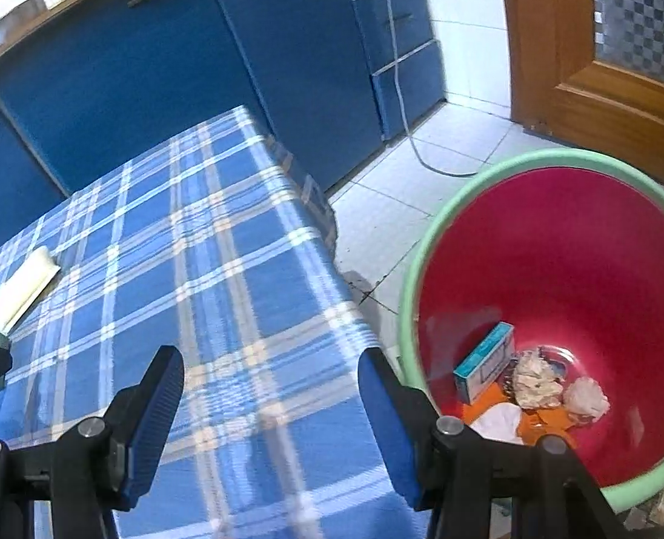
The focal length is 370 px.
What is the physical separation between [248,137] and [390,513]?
33.8 cm

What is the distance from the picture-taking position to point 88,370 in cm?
20.8

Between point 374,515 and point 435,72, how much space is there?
4.551 ft

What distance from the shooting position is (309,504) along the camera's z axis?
0.135 m

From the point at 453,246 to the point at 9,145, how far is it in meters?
0.692

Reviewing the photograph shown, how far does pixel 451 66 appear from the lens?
118.5cm

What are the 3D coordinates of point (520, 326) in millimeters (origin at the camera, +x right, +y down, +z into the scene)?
(226, 67, 397)

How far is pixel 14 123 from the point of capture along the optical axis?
1.403ft

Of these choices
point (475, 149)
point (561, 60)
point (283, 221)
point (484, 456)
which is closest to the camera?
point (484, 456)

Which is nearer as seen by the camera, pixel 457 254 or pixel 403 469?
pixel 403 469

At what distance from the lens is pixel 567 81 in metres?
0.854

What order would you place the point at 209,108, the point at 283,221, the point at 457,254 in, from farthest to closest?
the point at 209,108 → the point at 457,254 → the point at 283,221

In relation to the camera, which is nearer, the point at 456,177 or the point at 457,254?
the point at 457,254

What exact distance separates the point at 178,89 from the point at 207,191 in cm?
47.6

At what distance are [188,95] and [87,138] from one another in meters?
0.224

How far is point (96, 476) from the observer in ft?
0.184

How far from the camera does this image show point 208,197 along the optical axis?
297 millimetres

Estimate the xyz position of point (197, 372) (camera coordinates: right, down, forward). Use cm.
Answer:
(-7.3, 5.8, 19.0)

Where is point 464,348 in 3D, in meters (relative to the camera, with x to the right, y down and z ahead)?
(0.146, 0.085, 0.383)

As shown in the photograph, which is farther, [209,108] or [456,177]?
[456,177]

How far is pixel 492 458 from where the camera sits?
0.225 feet

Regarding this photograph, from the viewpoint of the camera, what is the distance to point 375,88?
3.362ft

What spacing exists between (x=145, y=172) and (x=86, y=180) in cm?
33.8
